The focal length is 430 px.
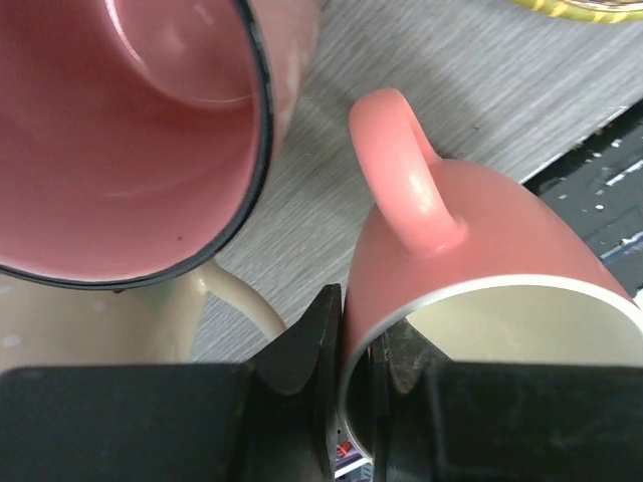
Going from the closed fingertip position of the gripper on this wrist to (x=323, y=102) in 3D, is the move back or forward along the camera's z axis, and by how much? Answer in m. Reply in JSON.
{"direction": "forward", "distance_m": 0.041}

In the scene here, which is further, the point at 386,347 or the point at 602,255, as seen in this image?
the point at 602,255

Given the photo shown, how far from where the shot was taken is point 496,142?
0.193 metres

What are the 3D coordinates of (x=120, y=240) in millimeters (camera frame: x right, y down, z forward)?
(-48, 0, 108)

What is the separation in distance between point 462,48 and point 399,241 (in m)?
0.106

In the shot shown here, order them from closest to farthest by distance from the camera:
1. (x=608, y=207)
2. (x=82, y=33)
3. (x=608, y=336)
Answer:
(x=608, y=336) → (x=82, y=33) → (x=608, y=207)

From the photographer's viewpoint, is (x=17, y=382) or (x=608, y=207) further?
(x=608, y=207)

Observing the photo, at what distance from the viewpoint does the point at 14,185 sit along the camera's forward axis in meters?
0.111

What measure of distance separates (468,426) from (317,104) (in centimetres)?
17.6

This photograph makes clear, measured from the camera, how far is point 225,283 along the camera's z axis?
184 mm

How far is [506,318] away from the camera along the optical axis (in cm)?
15.4

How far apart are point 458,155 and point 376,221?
89mm

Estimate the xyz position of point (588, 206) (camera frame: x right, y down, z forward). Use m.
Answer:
(0.135, -0.017, 0.207)

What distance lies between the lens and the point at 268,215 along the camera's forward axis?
0.741 ft

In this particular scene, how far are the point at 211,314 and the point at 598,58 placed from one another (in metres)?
0.240

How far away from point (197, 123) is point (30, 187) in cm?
7.2

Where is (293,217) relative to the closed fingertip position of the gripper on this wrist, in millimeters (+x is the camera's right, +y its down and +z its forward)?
(-24, -31, 76)

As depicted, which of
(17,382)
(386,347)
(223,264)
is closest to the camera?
(17,382)

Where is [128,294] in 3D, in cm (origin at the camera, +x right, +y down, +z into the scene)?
(-6.5, 1.8, 15.2)

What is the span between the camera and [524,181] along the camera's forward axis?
20.5cm

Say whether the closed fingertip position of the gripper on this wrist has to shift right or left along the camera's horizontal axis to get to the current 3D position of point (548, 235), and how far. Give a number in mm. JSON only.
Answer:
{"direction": "right", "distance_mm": 46}

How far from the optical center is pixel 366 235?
0.133m

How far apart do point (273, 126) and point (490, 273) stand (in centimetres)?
5.3

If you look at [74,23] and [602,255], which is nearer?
[74,23]

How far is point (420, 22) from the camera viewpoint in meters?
0.168

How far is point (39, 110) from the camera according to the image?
0.425 feet

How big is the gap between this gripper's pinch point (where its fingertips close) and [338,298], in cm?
2.5
